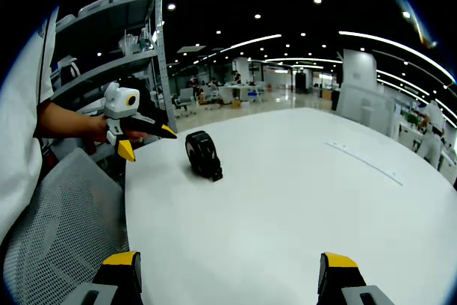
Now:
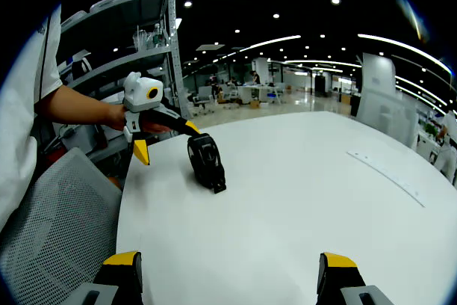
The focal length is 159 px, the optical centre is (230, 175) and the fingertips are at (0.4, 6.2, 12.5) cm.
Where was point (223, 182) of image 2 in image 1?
[220, 171]
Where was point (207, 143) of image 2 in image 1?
[204, 139]
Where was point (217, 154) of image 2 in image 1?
[213, 148]
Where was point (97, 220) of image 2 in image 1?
[102, 217]
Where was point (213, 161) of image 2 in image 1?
[210, 154]
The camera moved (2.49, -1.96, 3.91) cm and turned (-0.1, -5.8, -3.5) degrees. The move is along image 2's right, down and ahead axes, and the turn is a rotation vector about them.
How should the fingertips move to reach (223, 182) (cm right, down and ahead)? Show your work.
In image 1: (220, 171)
Lens distortion: small
With the camera's turn undone = (220, 171) rotated by (0.1, 5.8, 3.5) degrees = (236, 171)
Parallax in x = 236 − 223 = 13 px
Pixels from centre = 236 − 230 = 6 px
Depth = (focal length × move right − pixels from centre × move ahead) / parallax = (159 × 2.49 − 6 × 3.91) / 13 = (395.91 − 23.46) / 13 = 372.45 / 13 = 28.6 cm
Right of the camera = (x − centre x) × depth / focal length = (223 − 230) × 28.6 / 159 = -1.3 cm
Down from the camera = (y − centre y) × depth / focal length = (182 − 175) × 28.6 / 159 = 1.3 cm
From the fingertips = (right, down, depth) − fingertips = (-1.3, 1.3, 28.6) − (0.4, 6.2, 12.5) = (-1.7, -4.9, 16.1) cm
If I closed now, would that point be between the fingertips? no
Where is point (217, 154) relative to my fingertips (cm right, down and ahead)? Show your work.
In image 1: (213, 148)
Lens distortion: small
With the camera's turn undone = (213, 148) rotated by (0.1, 5.8, 3.5) degrees = (231, 147)
Parallax in x = 231 − 217 = 14 px
Pixels from centre = 231 − 230 = 1 px
Depth = (focal length × move right − pixels from centre × move ahead) / parallax = (159 × 2.49 − 1 × 3.91) / 14 = (395.91 − 3.91) / 14 = 392 / 14 = 28.0 cm
Right of the camera = (x − centre x) × depth / focal length = (217 − 230) × 28.0 / 159 = -2.3 cm
Down from the camera = (y − centre y) × depth / focal length = (154 − 175) × 28.0 / 159 = -3.7 cm
From the fingertips = (right, down, depth) − fingertips = (-2.3, -3.7, 28.0) − (0.4, 6.2, 12.5) = (-2.7, -9.9, 15.5) cm
If I closed now, would that point be between the fingertips? no
